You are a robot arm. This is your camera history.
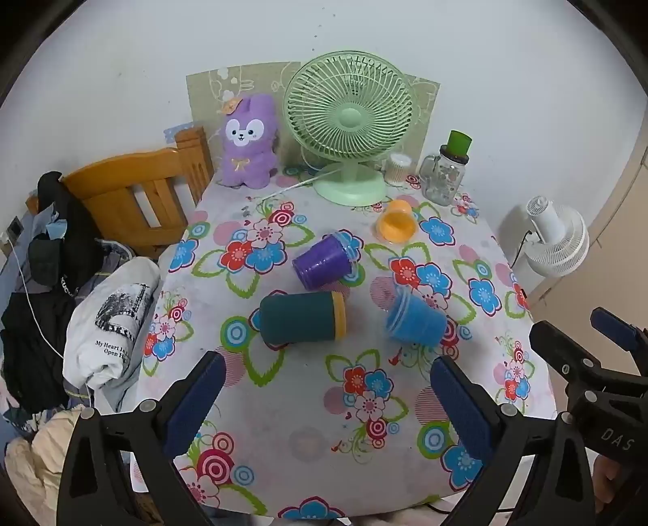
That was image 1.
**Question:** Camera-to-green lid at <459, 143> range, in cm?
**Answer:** 42.8 centimetres

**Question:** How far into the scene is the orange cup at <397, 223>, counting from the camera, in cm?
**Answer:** 46.8 centimetres

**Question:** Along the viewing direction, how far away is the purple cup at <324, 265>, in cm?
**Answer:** 35.6 centimetres

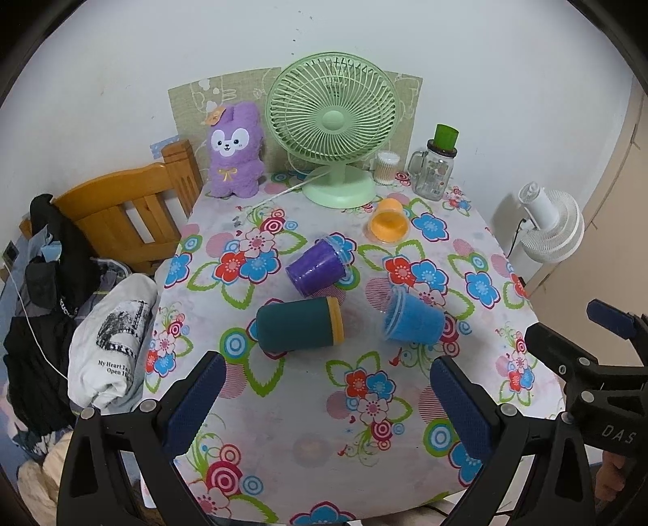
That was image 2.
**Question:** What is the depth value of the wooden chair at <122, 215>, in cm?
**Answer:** 57.1 centimetres

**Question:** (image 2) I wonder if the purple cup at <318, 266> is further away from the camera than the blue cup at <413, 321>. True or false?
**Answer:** true

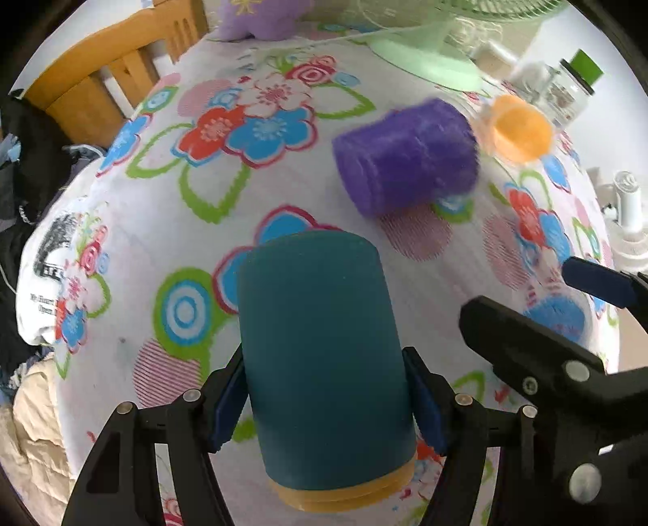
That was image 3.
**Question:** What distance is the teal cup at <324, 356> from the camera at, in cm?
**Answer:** 7.8 centimetres

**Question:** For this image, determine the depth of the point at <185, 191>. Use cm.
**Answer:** 15.3 centimetres

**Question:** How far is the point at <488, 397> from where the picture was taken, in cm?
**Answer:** 13.8 centimetres

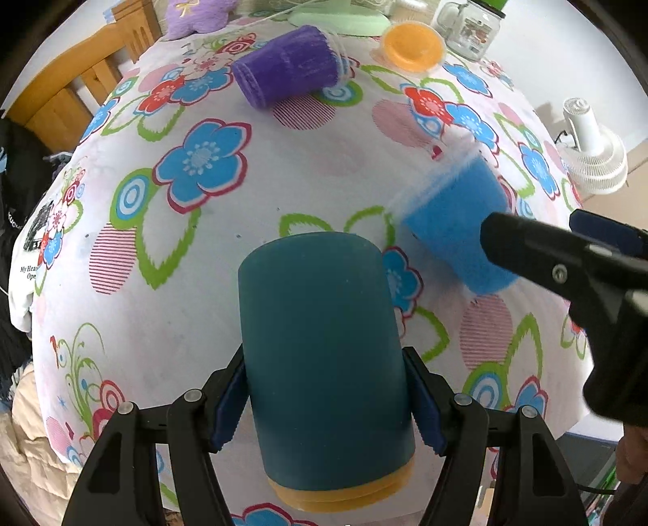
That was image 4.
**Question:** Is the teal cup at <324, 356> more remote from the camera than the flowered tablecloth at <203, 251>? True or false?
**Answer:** false

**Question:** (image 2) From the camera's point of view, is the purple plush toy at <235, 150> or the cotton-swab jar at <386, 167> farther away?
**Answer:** the cotton-swab jar

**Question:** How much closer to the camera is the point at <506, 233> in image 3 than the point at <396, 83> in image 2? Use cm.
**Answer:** 26.3 centimetres

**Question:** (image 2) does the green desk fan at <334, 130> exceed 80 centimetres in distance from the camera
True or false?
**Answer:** false

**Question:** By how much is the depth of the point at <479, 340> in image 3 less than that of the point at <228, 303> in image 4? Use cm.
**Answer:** 7.4 centimetres

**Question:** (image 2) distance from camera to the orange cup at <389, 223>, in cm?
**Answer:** 47.6 centimetres

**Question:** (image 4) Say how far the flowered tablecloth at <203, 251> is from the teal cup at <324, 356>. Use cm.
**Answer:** 11.3 centimetres

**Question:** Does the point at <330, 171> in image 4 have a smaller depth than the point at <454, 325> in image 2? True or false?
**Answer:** true

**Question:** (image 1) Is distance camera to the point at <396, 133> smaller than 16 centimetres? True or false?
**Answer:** false

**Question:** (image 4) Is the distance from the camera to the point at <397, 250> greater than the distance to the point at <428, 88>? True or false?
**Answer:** false

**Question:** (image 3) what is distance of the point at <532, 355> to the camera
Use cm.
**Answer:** 4.6 centimetres

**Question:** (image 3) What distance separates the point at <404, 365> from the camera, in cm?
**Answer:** 9.5 centimetres

